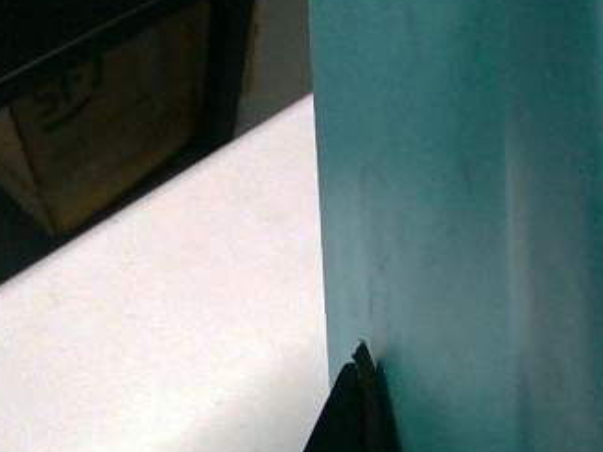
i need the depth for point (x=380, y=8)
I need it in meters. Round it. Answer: 0.09
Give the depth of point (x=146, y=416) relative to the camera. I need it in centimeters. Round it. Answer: 32
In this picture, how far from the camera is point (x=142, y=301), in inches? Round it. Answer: 14
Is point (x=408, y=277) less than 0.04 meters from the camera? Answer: no
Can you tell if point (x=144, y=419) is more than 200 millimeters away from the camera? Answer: yes
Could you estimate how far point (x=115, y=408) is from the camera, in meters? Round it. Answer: 0.33
